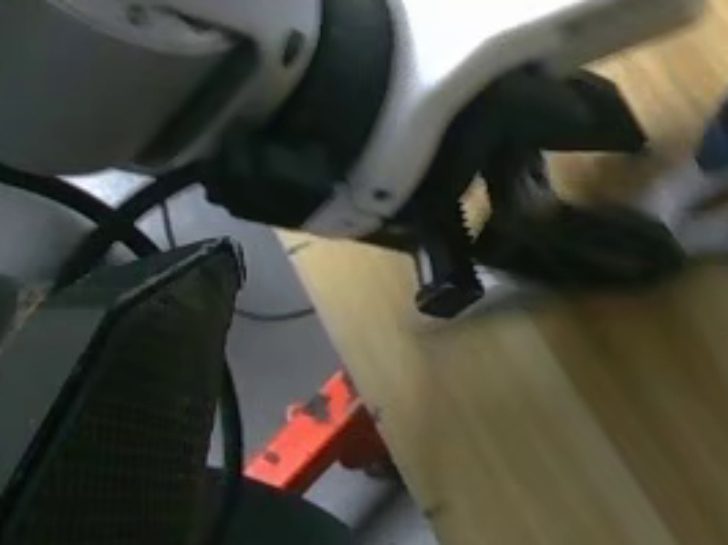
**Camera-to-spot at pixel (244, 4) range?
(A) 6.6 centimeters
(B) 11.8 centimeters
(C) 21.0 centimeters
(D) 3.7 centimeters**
(C) 21.0 centimeters

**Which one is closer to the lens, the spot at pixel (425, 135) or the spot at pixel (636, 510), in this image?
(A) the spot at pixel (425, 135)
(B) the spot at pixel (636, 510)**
(A) the spot at pixel (425, 135)

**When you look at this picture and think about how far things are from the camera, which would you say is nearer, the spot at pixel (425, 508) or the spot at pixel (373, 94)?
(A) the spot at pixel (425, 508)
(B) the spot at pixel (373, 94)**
(B) the spot at pixel (373, 94)

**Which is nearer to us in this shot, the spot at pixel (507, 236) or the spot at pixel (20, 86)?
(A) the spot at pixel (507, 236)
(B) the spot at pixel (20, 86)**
(B) the spot at pixel (20, 86)

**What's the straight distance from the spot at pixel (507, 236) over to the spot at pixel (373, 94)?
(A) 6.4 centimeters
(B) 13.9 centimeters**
(A) 6.4 centimeters

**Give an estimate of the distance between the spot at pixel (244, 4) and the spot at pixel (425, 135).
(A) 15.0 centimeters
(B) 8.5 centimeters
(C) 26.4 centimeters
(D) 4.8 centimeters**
(D) 4.8 centimeters

